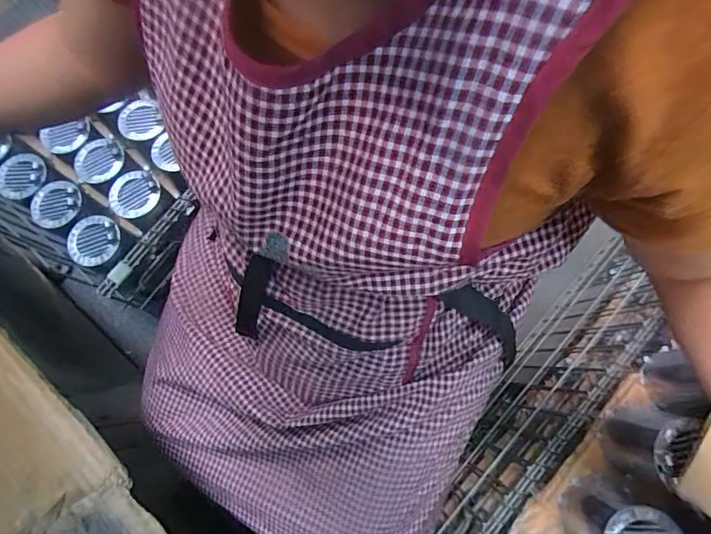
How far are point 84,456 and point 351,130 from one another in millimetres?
328

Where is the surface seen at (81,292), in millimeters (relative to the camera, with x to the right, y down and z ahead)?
(-669, 62, 1029)

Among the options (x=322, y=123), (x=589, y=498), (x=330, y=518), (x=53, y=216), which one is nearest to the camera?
(x=322, y=123)

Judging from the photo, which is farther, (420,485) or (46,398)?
(420,485)

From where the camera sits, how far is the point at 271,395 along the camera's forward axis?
18.48 inches

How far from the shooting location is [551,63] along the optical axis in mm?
160

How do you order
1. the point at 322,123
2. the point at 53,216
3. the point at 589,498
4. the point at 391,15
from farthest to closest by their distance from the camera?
1. the point at 53,216
2. the point at 589,498
3. the point at 322,123
4. the point at 391,15

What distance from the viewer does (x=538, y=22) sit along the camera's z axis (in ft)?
0.501

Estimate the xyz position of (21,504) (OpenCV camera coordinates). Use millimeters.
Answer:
(-263, 186, 331)

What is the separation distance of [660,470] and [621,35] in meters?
0.504

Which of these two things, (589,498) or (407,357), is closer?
(407,357)

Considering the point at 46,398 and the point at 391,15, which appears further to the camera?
the point at 46,398

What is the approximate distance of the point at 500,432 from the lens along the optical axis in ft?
2.747

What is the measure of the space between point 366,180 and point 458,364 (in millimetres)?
278

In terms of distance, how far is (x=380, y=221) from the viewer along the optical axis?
22.7cm

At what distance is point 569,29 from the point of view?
15.2cm

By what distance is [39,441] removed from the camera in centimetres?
33.9

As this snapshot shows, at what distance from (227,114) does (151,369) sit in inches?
15.79

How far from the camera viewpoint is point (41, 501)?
330mm

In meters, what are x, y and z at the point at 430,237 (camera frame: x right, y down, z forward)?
(0.038, -0.015, 0.219)

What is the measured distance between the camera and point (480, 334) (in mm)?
430

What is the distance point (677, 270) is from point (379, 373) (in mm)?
250

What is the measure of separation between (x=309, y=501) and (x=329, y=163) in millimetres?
420
